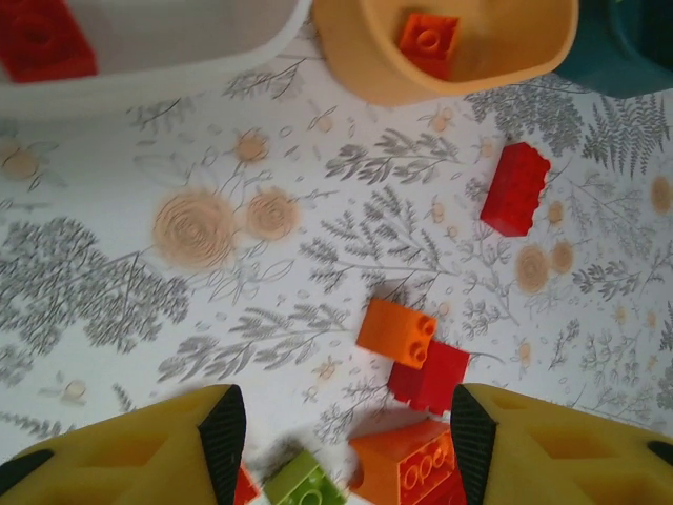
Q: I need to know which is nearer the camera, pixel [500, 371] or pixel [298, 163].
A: pixel [298, 163]
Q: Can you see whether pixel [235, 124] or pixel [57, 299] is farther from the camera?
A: pixel [235, 124]
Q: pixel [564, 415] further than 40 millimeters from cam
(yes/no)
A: yes
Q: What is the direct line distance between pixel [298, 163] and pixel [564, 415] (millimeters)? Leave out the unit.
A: 194
